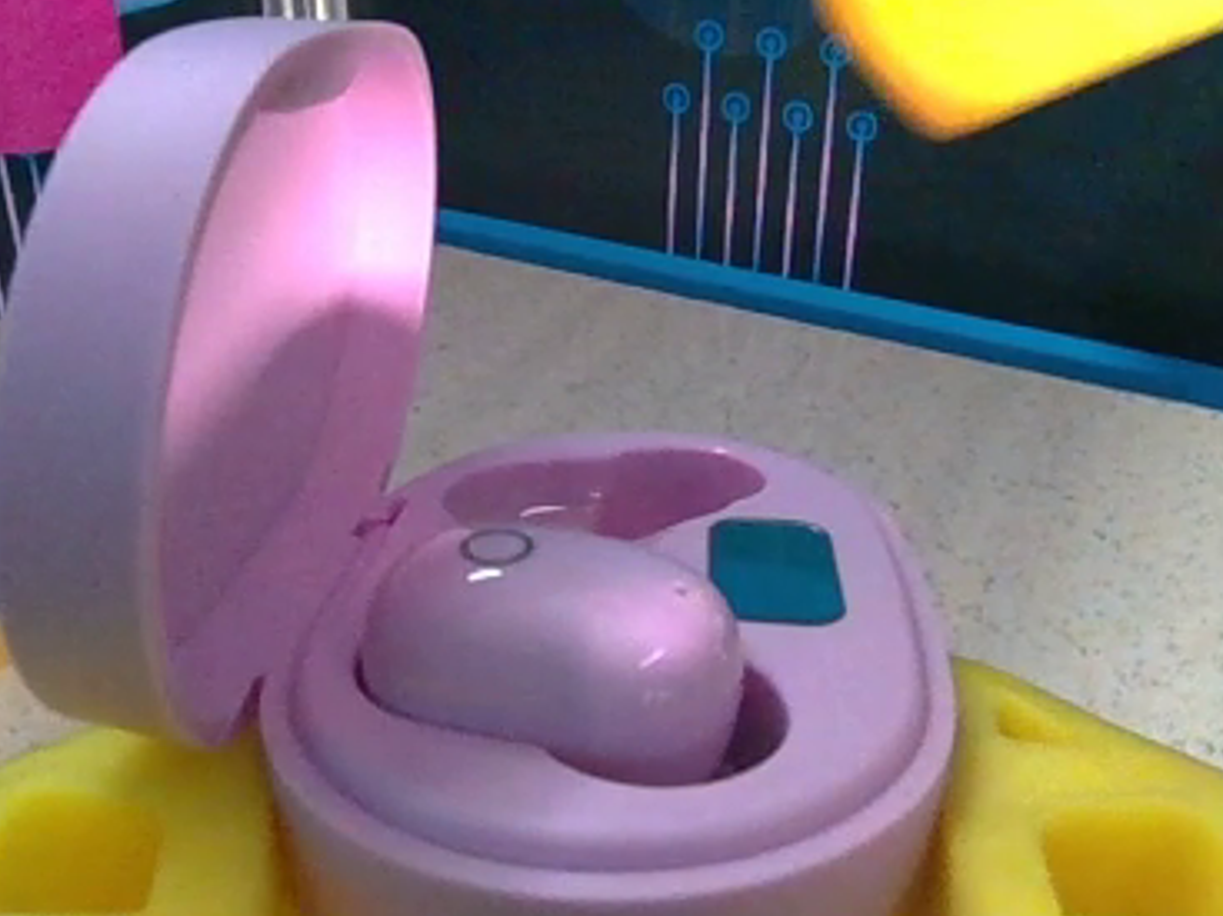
Looking at a see-through print of this image from behind, is the lid to the left or right of the lilac earbud at (581, 647)?
right
If the lid were in the middle of the frame, which direction, right or left, would the camera turn to put the lilac earbud at (581, 647) there instead?
right
If pixels are streamed from the bottom row upward, does the lid arrive before the lilac earbud at (581, 647)?
no
